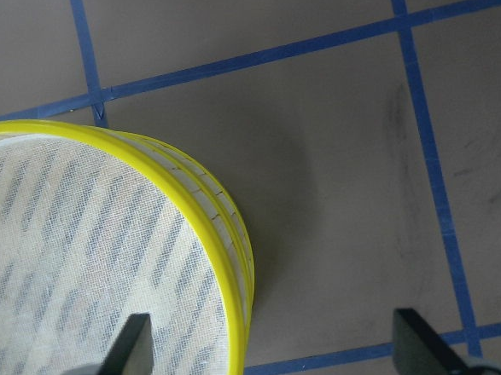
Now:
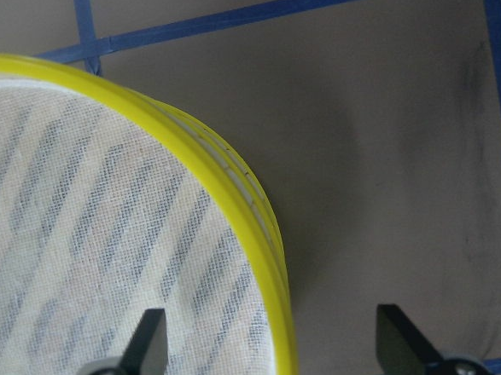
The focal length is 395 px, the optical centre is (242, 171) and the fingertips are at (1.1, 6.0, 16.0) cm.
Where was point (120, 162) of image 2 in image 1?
[121, 188]
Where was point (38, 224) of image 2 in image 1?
[63, 235]
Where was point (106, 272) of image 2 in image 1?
[112, 268]
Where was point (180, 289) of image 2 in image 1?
[166, 279]
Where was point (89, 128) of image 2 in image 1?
[98, 165]
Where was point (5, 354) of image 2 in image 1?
[40, 331]
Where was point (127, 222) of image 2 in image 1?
[127, 231]
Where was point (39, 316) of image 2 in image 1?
[64, 302]
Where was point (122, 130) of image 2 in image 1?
[121, 166]
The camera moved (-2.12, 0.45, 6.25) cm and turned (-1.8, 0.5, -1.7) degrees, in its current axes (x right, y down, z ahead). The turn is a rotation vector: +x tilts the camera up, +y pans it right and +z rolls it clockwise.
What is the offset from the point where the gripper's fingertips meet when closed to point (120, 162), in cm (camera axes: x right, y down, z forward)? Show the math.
Match in image 1: (121, 188)
Lens distortion: small, but there's too little parallax to triangulate reliably
Depth by eye ~ 15.8 cm
Right of the camera = (x - centre x) * depth / focal length = (120 - 242) * 15.8 / 395 = -4.9 cm
Down from the camera = (y - centre y) * depth / focal length = (162 - 171) * 15.8 / 395 = -0.4 cm
From the fingertips = (right, down, depth) - fingertips = (-4.9, -0.4, 15.8) - (1.1, 6.0, 16.0) = (-6.0, -6.4, -0.2) cm
Would closing now pinch that exact spot? no
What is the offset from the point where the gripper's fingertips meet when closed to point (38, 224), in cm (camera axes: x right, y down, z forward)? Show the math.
Match in image 1: (63, 235)
Lens distortion: small
Corrected for the turn = (63, 235) rotated by (1.8, -0.5, 1.7) degrees = (58, 217)
Shift in x = 58 - 38 = 20 px
Pixels from centre = 58 - 242 = -184 px
Depth = (focal length * move right - pixels from centre * move ahead) / shift = (395 * (-2.12) - (-184) * 6.25) / 20 = (-837.4 - (-1150)) / 20 = 312.6 / 20 = 15.6 cm
Right of the camera = (x - centre x) * depth / focal length = (38 - 242) * 15.6 / 395 = -8.1 cm
Down from the camera = (y - centre y) * depth / focal length = (224 - 171) * 15.6 / 395 = 2.1 cm
From the fingertips = (right, down, depth) - fingertips = (-8.1, 2.1, 15.6) - (1.1, 6.0, 16.0) = (-9.2, -3.9, -0.4) cm
Would closing now pinch that exact spot? no
